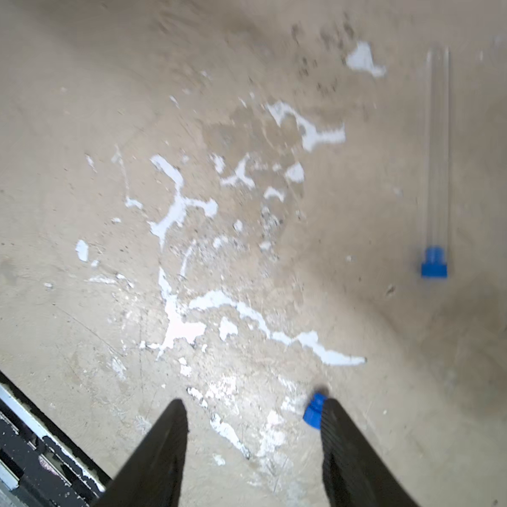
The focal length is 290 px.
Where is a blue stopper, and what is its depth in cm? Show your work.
Pixel: (433, 268)
Edges: (433, 246), (433, 277)
Apparent size = 277 - 246 = 31 px
True size: about 2.1 cm
Distance from the camera = focal length * true size / apparent size = 290 * 2.1 / 31 = 19.6 cm
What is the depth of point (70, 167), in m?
0.252
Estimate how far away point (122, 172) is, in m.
0.246
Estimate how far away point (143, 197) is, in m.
0.243
